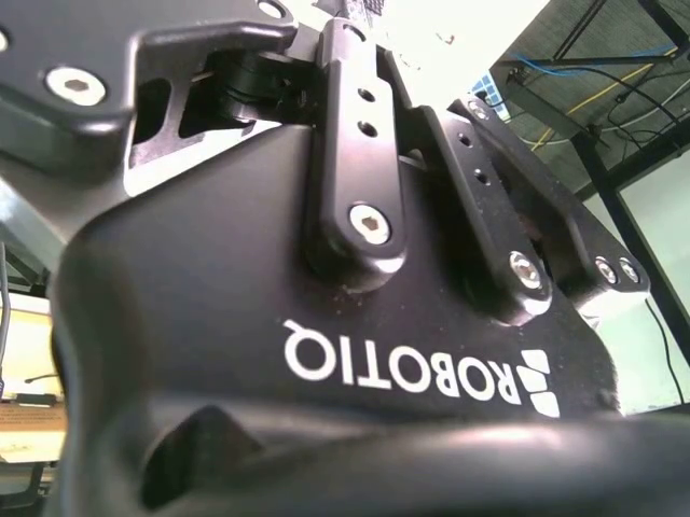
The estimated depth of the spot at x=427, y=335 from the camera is 7.4 centimeters.
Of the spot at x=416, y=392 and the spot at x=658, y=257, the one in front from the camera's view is the spot at x=416, y=392.
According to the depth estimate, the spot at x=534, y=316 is 8.3 centimeters from the camera.
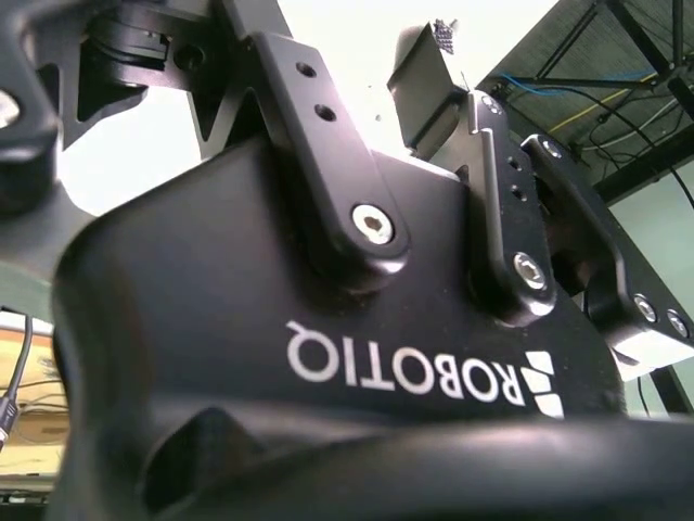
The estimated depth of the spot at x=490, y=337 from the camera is 8.5 centimeters.
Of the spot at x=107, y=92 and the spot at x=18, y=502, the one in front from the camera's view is the spot at x=107, y=92.
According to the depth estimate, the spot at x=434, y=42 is 15.7 centimeters from the camera.
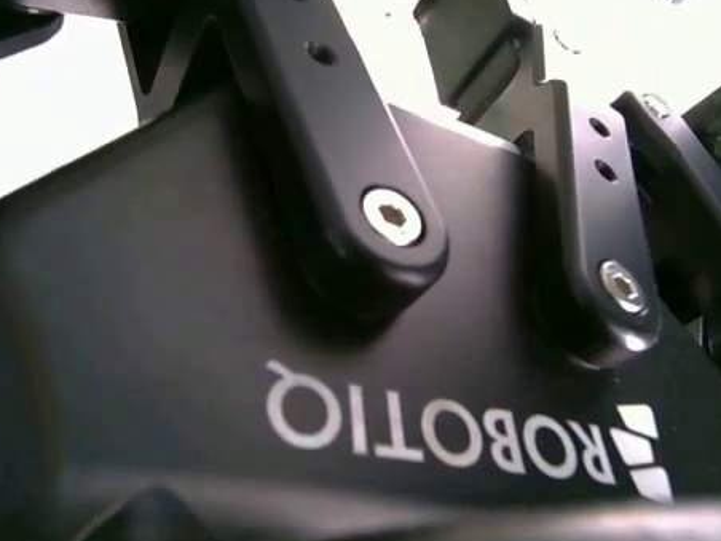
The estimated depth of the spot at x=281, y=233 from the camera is 7.6 centimeters.
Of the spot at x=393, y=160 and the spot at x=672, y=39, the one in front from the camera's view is the spot at x=393, y=160.
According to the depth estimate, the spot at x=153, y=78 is 11.9 centimeters from the camera.
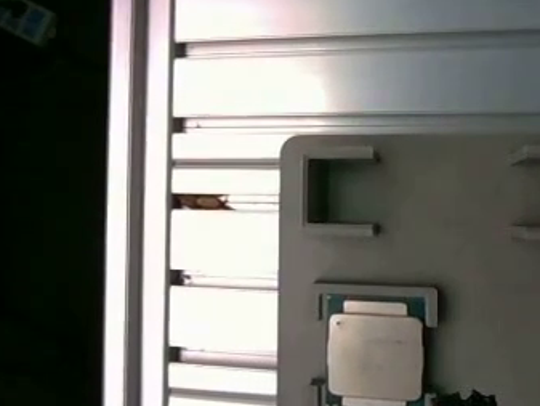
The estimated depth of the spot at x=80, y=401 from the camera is 120.1 centimeters.
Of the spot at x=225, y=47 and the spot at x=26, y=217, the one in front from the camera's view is the spot at x=225, y=47.
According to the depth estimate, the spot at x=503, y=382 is 28.0 centimeters from the camera.
